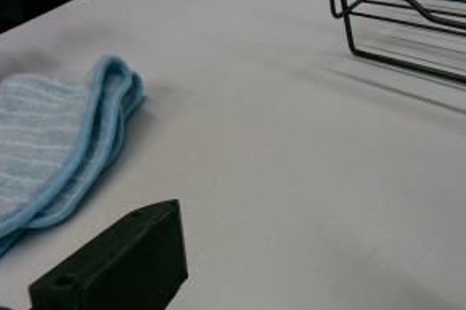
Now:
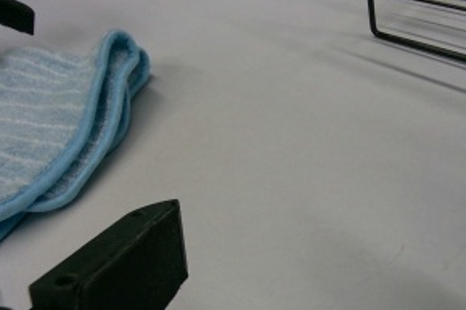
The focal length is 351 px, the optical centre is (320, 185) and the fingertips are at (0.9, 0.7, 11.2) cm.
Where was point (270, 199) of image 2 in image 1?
[256, 208]
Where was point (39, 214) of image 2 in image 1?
[37, 230]
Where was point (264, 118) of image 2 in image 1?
[250, 133]
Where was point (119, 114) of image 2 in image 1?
[113, 134]
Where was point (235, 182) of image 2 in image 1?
[223, 193]
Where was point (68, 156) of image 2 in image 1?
[65, 174]
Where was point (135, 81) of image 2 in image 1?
[128, 103]
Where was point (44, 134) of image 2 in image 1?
[42, 154]
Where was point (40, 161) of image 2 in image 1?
[38, 180]
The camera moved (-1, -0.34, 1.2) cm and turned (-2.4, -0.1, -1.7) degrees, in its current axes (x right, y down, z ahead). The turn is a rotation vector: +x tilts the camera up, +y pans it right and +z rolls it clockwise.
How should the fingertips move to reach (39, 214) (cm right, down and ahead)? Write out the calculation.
Match in image 1: (37, 230)
Lens distortion: small
With the camera's turn undone = (37, 230) rotated by (2.4, 0.1, 1.7) degrees = (38, 207)
Parallax in y = 207 - 214 = -7 px, too small to triangulate
Depth by eye ≈ 20.2 cm
Right of the camera ≈ -16.4 cm
Down from the camera ≈ 1.7 cm
From the fingertips = (right, down, depth) - fingertips = (-16.4, 1.7, 20.2) - (0.9, 0.7, 11.2) = (-17.3, 1.0, 9.0) cm
If I closed now, would that point be between the fingertips? no
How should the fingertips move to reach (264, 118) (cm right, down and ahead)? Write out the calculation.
Match in image 1: (250, 133)
Lens distortion: small
With the camera's turn undone = (250, 133) rotated by (2.4, 0.1, 1.7) degrees = (252, 116)
Parallax in x = 252 - 264 = -12 px
Pixels from centre = 252 - 320 = -68 px
Depth = (focal length * move right - pixels from centre * move ahead) / parallax = (351 * (-1) - (-68) * 1.2) / (-12) = (-351 - (-81.6)) / (-12) = -269.4 / (-12) = 22.4 cm
Right of the camera = (x - centre x) * depth / focal length = (264 - 320) * 22.4 / 351 = -3.6 cm
Down from the camera = (y - centre y) * depth / focal length = (118 - 185) * 22.4 / 351 = -4.3 cm
From the fingertips = (right, down, depth) - fingertips = (-3.6, -4.3, 22.4) - (0.9, 0.7, 11.2) = (-4.5, -5.0, 11.2) cm
If I closed now, would that point be between the fingertips? no
